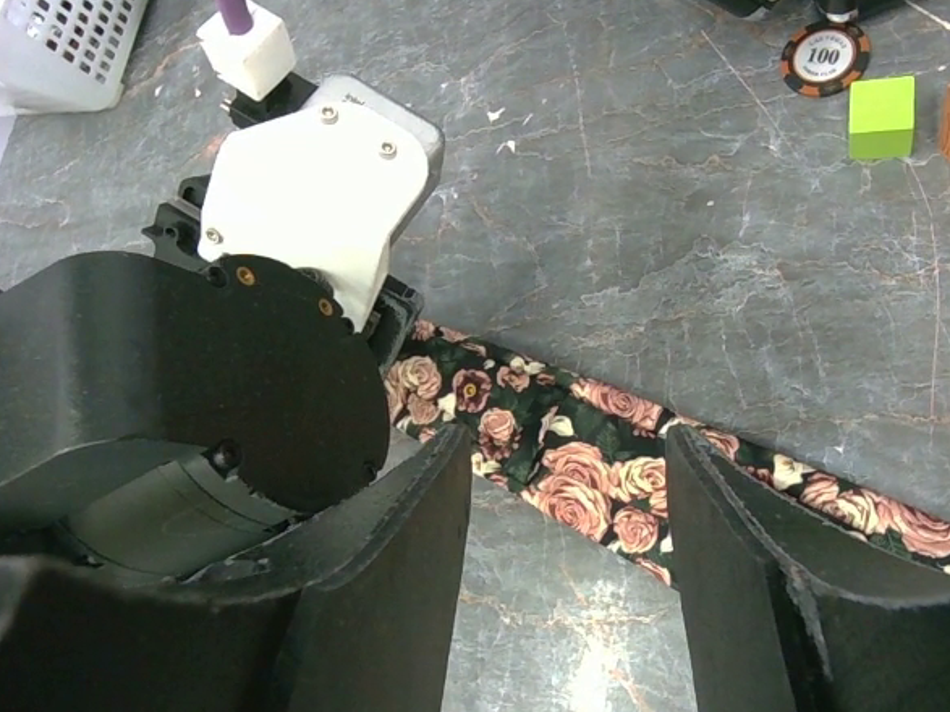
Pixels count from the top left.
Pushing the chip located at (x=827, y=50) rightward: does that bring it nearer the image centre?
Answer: no
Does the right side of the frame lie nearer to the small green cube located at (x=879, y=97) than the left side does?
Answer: yes
